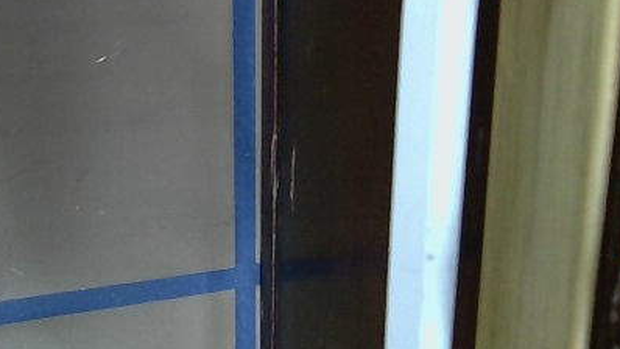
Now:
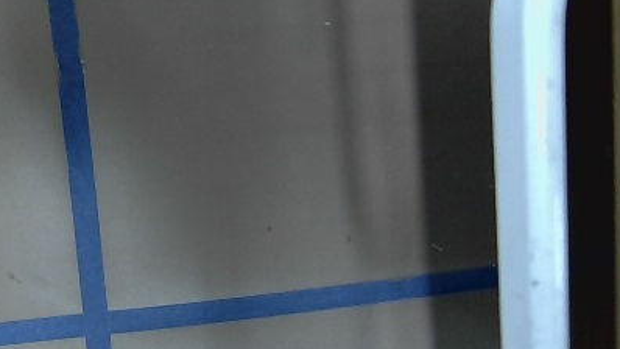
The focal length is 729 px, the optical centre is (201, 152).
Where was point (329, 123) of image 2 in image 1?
out of view
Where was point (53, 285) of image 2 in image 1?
out of view
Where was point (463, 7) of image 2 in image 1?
[37, 13]
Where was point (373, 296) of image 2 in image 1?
out of view
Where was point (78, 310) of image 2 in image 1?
out of view
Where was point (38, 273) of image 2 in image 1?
out of view
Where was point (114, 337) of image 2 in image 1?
out of view
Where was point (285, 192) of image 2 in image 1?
out of view
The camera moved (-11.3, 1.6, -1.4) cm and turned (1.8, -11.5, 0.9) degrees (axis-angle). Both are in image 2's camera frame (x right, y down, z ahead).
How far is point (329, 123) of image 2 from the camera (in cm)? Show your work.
Same point in image 1: out of view, so can't triangulate
Depth ≈ 30.0 cm
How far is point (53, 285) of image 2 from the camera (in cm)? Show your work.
Same point in image 1: out of view, so can't triangulate
Depth ≈ 30.0 cm
